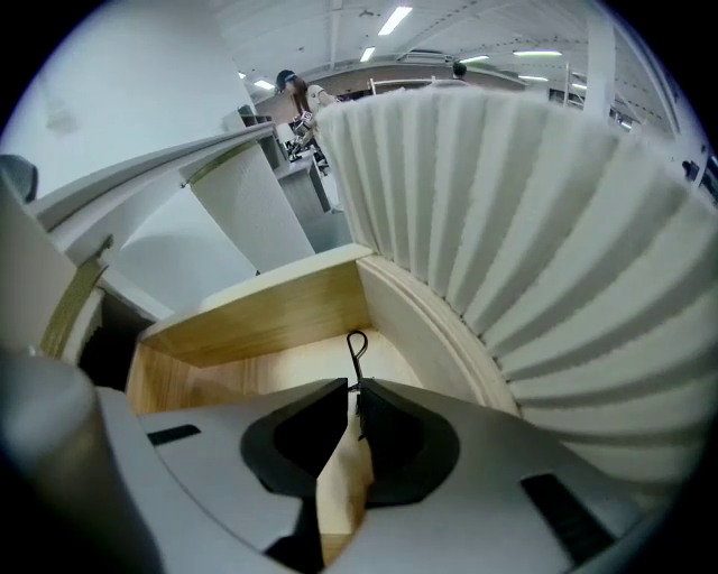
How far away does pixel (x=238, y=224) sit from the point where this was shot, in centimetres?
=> 48.7 centimetres or so.
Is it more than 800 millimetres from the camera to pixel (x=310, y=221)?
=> Yes.
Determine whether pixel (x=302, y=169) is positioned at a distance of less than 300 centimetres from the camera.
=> Yes.
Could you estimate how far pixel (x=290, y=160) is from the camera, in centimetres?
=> The depth is 145.3 centimetres.
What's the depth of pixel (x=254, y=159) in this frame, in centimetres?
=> Estimated at 39.2 centimetres.
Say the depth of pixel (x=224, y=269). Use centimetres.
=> Pixel (x=224, y=269) sits about 73.5 centimetres away.
